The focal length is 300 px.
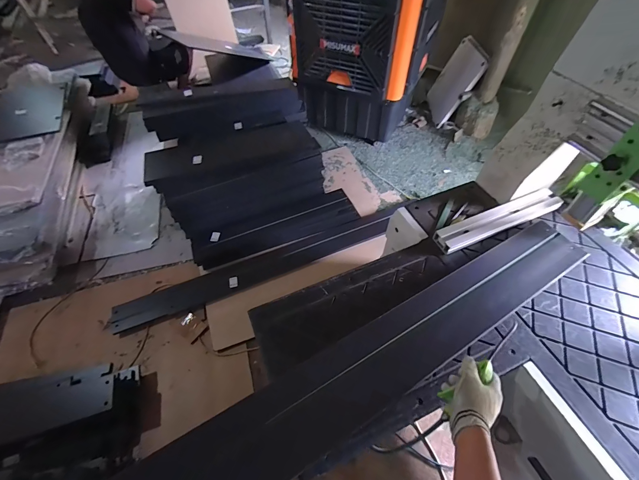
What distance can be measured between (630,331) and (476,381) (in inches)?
22.48

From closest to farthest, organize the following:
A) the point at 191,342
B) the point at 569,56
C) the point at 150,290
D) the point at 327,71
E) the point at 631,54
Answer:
1. the point at 631,54
2. the point at 569,56
3. the point at 191,342
4. the point at 150,290
5. the point at 327,71

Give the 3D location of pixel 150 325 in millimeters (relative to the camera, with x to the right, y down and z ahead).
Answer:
(-868, 439, 1534)

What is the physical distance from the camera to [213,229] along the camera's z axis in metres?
1.715

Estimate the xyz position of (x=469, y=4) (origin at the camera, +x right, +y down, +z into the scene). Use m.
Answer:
(1.057, -1.654, 2.105)

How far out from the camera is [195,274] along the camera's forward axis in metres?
1.690

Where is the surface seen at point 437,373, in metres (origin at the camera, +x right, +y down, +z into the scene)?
(0.278, 0.315, 0.706)

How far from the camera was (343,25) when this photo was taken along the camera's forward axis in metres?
1.748

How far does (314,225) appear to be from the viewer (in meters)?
1.817

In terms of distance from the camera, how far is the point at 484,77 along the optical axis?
206.1 cm

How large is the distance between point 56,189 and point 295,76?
172.4 centimetres

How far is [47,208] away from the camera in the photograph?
1.720 meters

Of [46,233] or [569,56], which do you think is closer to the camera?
[569,56]

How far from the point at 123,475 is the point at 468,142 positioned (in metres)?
2.521

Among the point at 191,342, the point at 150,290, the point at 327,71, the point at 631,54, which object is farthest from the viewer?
the point at 327,71

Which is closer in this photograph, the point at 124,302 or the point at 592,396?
the point at 592,396

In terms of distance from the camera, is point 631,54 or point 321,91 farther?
point 321,91

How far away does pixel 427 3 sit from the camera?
63.34 inches

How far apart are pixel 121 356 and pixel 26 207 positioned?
94.7cm

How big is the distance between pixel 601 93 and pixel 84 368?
2102mm

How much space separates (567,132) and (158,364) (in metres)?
1.827

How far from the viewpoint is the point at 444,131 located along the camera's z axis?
7.721 feet

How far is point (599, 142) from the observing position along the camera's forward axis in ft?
2.471
